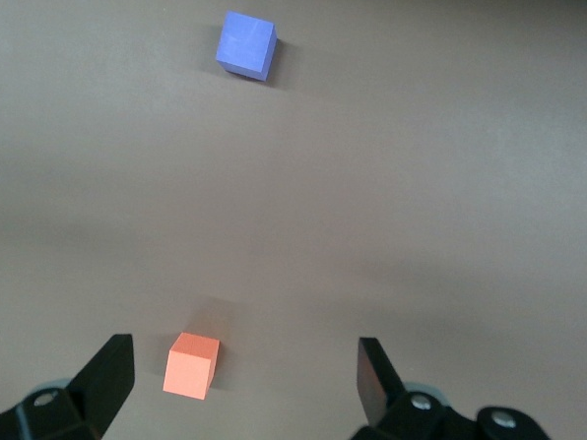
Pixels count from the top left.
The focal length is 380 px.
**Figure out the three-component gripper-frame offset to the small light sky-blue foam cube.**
left 0.017 m / up 0.228 m / forward 0.327 m

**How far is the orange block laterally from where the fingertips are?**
left 0.102 m

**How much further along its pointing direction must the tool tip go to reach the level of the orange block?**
around 0.348 m

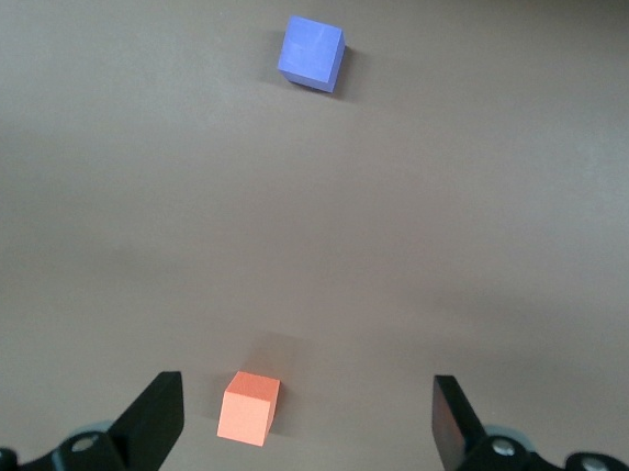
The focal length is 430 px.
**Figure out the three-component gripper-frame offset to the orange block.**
left 0.099 m / down 0.195 m / forward 0.354 m

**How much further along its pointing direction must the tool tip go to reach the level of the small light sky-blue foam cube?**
around 0.330 m

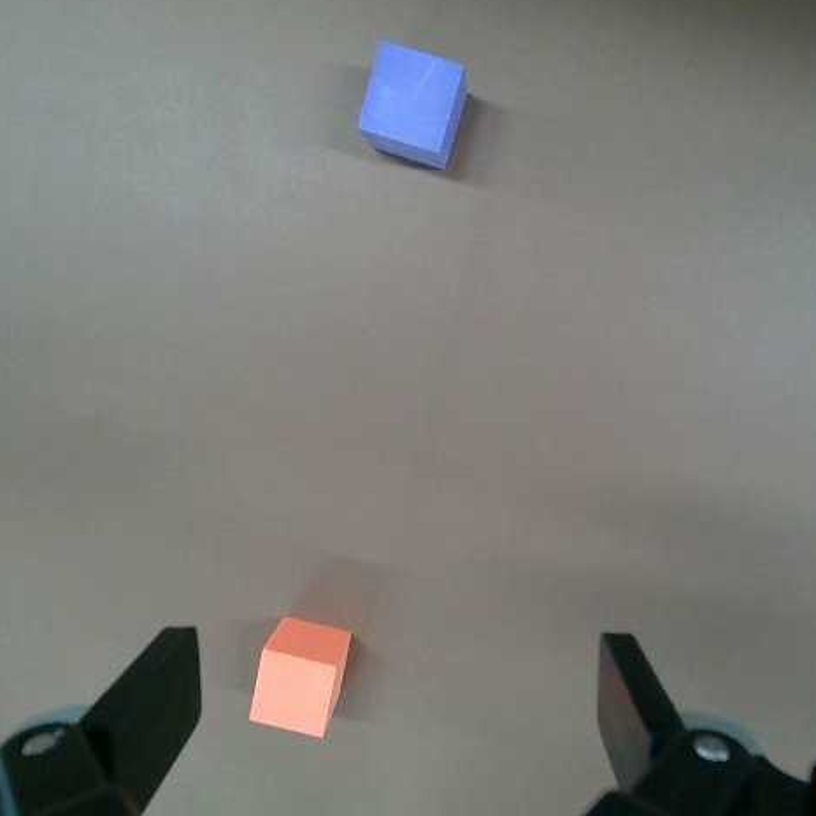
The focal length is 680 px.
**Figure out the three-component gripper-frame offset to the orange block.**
left 0.101 m / down 0.186 m / forward 0.348 m

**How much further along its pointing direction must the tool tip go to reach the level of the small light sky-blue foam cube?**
around 0.323 m

